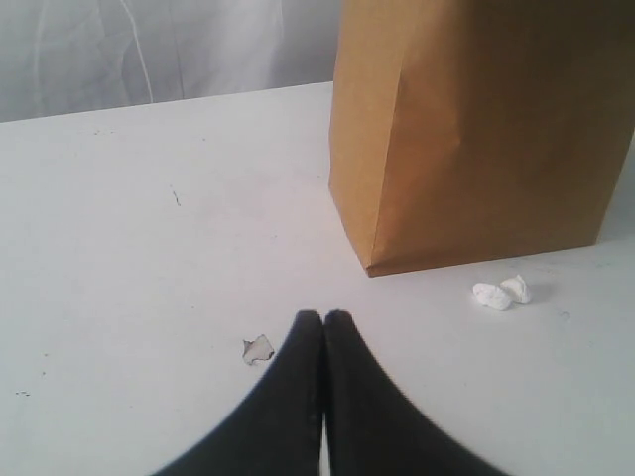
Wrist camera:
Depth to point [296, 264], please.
~41 cm
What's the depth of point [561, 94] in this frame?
~32 cm
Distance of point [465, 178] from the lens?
~35 cm
